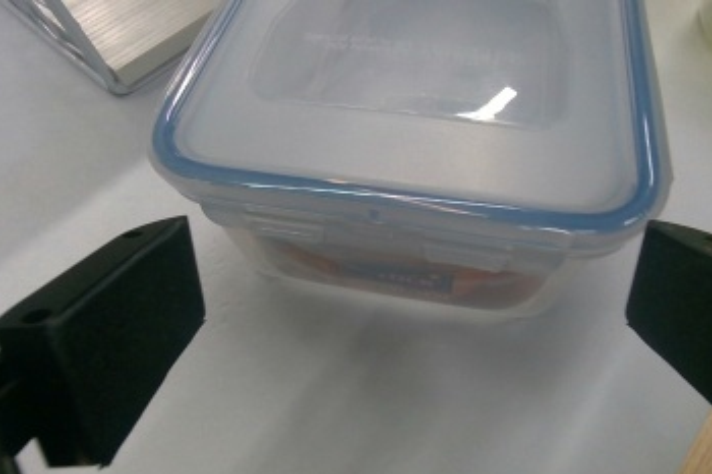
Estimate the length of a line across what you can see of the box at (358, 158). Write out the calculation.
True size: about 12.6 cm
Edges: (153, 158), (670, 158)
Apparent size = 670 - 153 = 517 px
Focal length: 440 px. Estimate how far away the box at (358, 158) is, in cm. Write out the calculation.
Distance from the camera = focal length * true size / apparent size = 440 * 12.6 / 517 = 10.7 cm
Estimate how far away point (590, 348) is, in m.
0.146
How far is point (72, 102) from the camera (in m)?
0.214
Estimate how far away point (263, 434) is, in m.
0.136
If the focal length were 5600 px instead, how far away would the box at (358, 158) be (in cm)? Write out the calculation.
Distance from the camera = focal length * true size / apparent size = 5600 * 12.6 / 517 = 136.5 cm
